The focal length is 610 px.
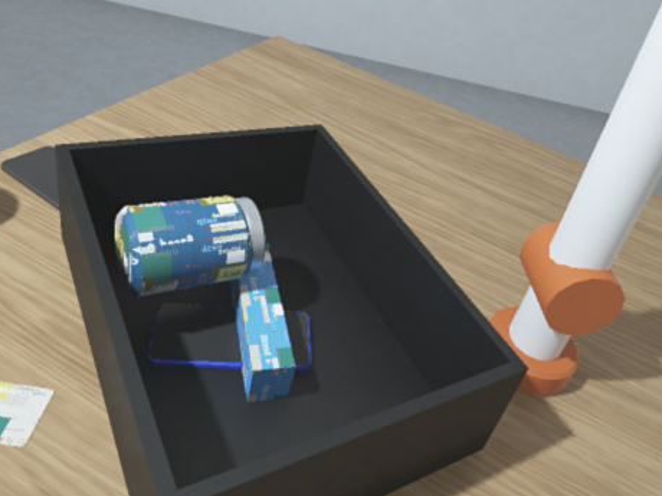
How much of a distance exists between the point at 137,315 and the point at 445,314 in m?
0.305

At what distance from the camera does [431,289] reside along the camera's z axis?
0.598 meters

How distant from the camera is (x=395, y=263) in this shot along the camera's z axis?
64.7 cm

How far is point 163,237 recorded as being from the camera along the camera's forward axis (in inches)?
21.50

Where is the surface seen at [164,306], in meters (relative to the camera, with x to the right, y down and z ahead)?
(-0.165, 0.058, 0.639)

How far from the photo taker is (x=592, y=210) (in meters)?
0.526

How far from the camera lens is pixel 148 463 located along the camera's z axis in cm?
40.0

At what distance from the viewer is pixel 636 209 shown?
0.514m

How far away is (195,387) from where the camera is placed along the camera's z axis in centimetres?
58.5

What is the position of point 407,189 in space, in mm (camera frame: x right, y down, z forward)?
(117, -89, 906)

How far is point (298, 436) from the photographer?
565 mm

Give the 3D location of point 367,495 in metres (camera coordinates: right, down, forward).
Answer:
(0.032, 0.201, 0.519)

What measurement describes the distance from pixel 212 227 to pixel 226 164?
17.6 cm

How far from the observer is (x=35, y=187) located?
0.744 meters

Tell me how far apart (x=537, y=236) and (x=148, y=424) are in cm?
40.1
